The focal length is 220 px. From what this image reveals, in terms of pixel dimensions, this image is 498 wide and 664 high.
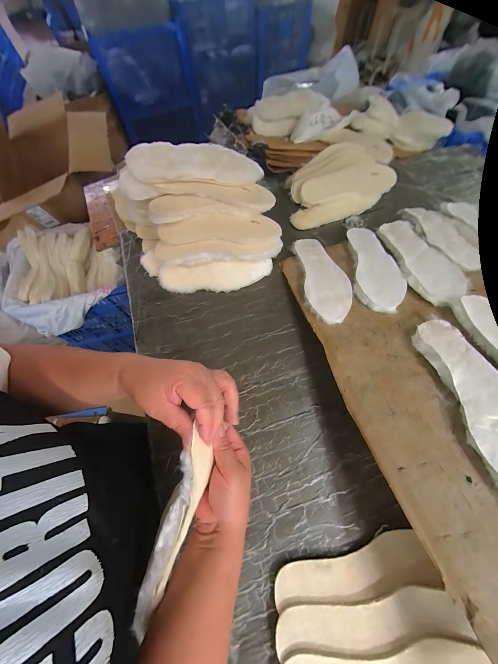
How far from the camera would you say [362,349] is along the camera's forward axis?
400mm

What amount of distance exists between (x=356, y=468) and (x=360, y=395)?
0.142 meters

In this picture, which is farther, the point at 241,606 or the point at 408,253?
the point at 408,253

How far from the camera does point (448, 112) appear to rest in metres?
0.833

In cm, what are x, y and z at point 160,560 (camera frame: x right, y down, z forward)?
(-9.2, 23.8, 22.9)

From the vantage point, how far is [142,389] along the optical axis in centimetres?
23.4

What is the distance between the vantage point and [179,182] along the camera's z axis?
1.487 ft

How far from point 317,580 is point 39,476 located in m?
0.383

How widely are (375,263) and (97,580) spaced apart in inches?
24.19

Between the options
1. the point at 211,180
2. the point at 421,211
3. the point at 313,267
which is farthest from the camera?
the point at 421,211

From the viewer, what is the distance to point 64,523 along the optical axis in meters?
0.177

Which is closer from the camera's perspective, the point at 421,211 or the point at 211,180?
the point at 211,180

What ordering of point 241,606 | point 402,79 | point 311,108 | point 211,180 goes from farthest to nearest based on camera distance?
point 402,79 > point 311,108 > point 211,180 > point 241,606

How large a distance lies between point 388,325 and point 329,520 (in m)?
0.351

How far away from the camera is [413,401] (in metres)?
0.335

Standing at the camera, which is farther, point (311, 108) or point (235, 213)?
point (311, 108)

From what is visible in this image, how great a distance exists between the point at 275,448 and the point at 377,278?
398 millimetres

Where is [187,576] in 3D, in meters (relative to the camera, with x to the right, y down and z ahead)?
(-0.062, 0.247, 0.223)

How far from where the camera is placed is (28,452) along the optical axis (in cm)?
18.3

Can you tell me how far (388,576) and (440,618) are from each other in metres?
0.060

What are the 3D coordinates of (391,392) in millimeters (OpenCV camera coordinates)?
(225, 96, 347)

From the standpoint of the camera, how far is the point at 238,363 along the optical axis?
18.57 inches

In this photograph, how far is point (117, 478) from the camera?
14.51 inches
